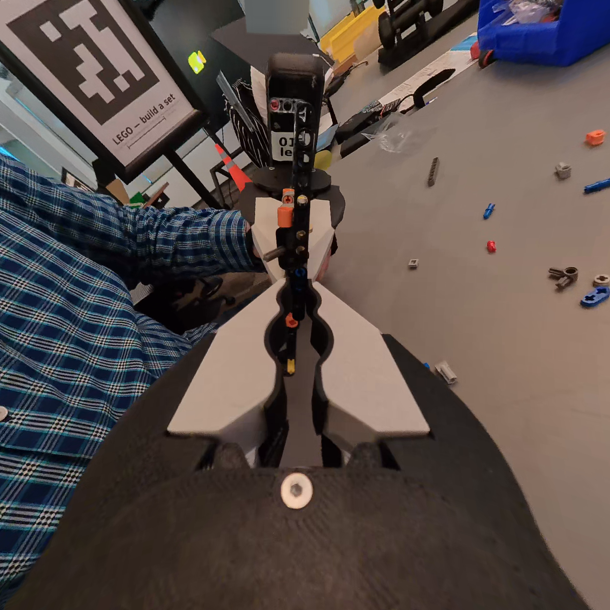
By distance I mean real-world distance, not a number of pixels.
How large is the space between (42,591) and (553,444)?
20.1cm

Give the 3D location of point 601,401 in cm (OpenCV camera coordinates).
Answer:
(15.6, 5.1, 14.2)

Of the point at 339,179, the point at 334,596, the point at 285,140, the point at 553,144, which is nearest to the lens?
the point at 334,596

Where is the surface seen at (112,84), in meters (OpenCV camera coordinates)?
(-0.359, -0.409, 0.491)

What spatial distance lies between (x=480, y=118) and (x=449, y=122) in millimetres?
50

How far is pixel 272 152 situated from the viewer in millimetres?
253

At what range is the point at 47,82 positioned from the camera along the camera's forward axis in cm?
44.0

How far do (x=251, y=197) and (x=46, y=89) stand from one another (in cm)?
51.8

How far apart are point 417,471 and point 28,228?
350 millimetres

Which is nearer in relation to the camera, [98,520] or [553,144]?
[98,520]

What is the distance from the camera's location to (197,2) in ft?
8.351

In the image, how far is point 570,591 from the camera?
0.139 ft

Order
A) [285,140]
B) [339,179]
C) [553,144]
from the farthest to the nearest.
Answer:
[339,179] > [553,144] > [285,140]

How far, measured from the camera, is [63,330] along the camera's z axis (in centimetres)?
20.6

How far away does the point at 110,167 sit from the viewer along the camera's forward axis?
0.518 meters

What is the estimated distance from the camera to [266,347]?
0.289 ft

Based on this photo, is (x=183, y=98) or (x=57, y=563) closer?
(x=57, y=563)

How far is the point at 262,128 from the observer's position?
1.901m

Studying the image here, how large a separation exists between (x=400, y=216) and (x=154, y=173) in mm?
5612

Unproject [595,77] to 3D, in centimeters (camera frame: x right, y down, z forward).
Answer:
(32.8, -25.7, 30.9)

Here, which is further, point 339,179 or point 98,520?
point 339,179

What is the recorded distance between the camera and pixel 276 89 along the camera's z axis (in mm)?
205
